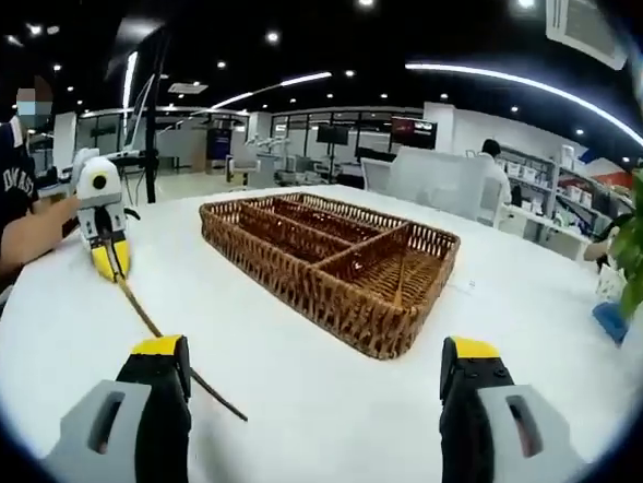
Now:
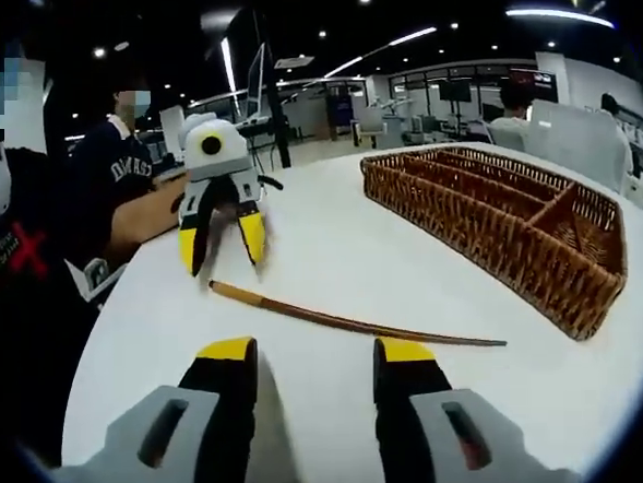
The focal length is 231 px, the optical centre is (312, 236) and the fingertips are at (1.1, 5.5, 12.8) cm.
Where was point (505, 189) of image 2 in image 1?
[318, 234]
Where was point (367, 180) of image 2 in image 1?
[203, 224]
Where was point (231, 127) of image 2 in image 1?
[113, 167]
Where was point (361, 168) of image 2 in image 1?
[200, 213]
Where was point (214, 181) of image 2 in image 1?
[96, 210]
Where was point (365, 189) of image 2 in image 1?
[202, 231]
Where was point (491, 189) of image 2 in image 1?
[306, 234]
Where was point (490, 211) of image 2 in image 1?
[281, 256]
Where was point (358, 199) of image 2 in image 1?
[196, 239]
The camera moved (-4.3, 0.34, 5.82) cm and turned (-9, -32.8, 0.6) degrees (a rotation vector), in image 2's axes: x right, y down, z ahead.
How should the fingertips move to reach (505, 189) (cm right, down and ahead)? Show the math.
In image 1: (318, 234)
Lens distortion: too large to triangulate
Depth by eye ≈ 17.7 cm
Right of the camera ≈ 20.5 cm
Down from the camera ≈ -5.0 cm
Offset = (right, down, depth) - fingertips = (20.5, -5.0, 17.7) - (1.1, 5.5, 12.8) = (19.4, -10.5, 4.9) cm
Between the fingers? no
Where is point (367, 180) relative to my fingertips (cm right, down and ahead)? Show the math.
In image 1: (203, 224)
Lens distortion: too large to triangulate
Depth by eye ≈ 31.5 cm
Right of the camera ≈ 7.7 cm
Down from the camera ≈ -7.9 cm
Offset = (right, down, depth) - fingertips = (7.7, -7.9, 31.5) - (1.1, 5.5, 12.8) = (6.6, -13.4, 18.7) cm
Between the fingers? no
